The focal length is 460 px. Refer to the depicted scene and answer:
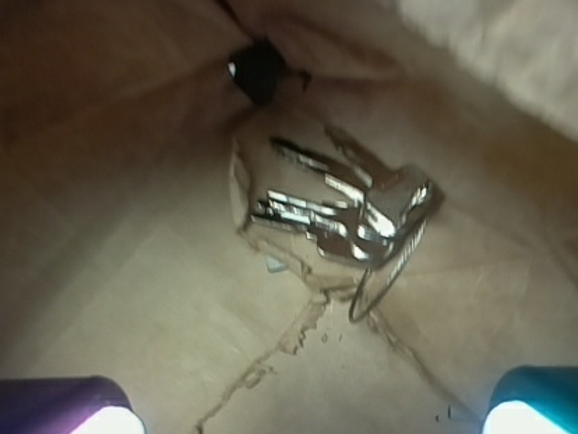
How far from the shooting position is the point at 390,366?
0.148m

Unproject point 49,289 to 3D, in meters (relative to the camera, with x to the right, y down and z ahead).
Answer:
(-0.087, 0.026, 0.165)

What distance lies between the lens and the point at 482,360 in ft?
0.474

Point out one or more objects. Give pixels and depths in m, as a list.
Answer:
- keys (344, 207): 0.168 m

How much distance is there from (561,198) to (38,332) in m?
0.185

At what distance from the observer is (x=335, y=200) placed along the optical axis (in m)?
0.169

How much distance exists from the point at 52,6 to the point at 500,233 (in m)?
0.148

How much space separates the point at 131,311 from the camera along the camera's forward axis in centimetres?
16.3

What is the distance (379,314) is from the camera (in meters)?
0.155

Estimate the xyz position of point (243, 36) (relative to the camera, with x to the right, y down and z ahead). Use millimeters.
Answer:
(-13, -51, 132)

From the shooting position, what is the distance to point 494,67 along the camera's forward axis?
7.3 centimetres

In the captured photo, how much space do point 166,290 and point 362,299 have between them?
0.070 m

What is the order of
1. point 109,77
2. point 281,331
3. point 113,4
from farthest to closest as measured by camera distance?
point 281,331
point 109,77
point 113,4

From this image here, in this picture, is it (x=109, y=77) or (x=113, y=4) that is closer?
(x=113, y=4)

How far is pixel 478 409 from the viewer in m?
0.139

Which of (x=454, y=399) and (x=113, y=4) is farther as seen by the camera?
(x=454, y=399)

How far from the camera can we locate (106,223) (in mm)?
174
